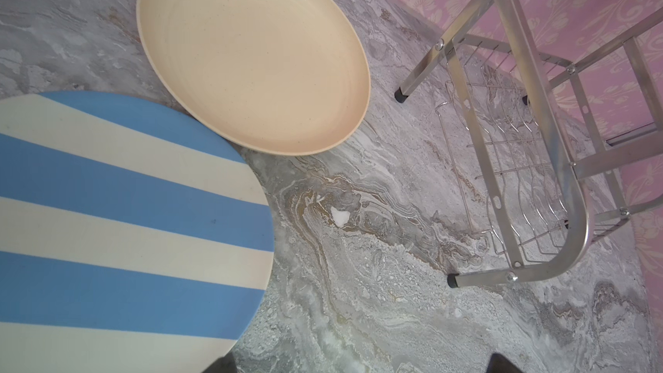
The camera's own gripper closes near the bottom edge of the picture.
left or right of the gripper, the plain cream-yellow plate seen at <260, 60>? Left.
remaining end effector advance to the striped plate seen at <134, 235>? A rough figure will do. 10 cm.
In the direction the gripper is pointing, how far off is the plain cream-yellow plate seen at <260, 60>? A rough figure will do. 23 cm.
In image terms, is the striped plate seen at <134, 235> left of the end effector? Yes.
